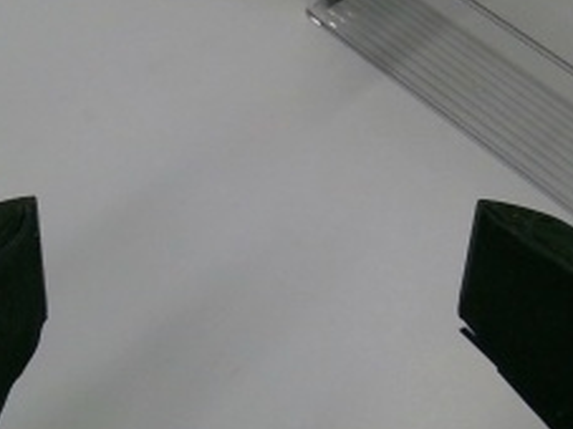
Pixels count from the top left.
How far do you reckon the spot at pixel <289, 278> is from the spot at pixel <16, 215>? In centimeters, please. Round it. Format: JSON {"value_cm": 20}
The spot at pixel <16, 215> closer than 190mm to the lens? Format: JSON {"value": true}
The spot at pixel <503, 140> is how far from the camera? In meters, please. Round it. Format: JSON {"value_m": 0.38}
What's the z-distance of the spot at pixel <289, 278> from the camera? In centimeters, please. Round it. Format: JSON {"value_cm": 28}
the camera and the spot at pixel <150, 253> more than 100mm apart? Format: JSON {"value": true}
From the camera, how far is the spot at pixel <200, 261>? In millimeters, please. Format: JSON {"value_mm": 271}
